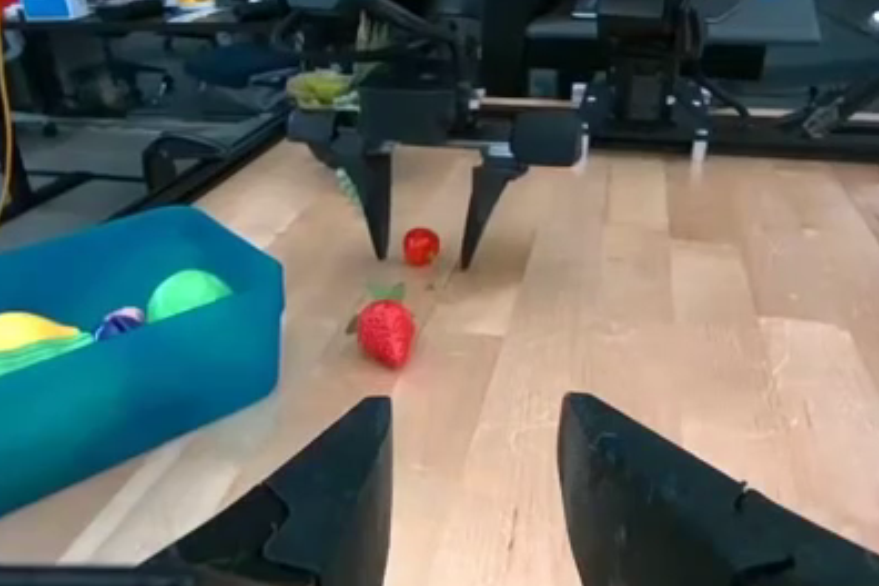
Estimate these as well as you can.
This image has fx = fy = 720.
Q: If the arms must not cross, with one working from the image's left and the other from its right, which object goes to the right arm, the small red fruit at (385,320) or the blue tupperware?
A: the small red fruit
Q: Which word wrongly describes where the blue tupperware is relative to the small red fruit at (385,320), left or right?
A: right
